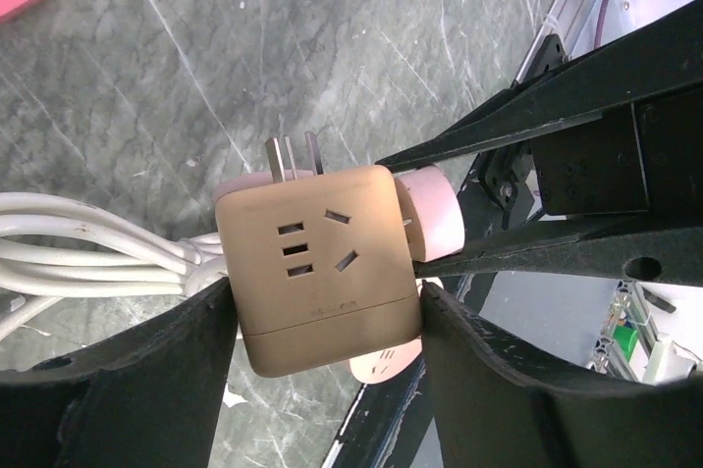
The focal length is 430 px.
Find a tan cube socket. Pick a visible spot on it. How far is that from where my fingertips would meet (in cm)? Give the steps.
Where the fingertips would meet: at (329, 288), depth ≈ 14.9 cm
Tan cube socket: at (311, 231), depth ≈ 12.4 cm
Ahead = object depth - fingertip depth = 12.4 - 14.9 = -2.5 cm
Right of the fingertips ≈ -0.4 cm
Down from the fingertips ≈ -2.0 cm
Total distance = √(ahead² + right² + down²) = √((-2.5)² + (-0.4)² + (-2.0)²) = 3.2 cm
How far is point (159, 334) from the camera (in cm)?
9.3
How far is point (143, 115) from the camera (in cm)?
22.6
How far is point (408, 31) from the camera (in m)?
0.337
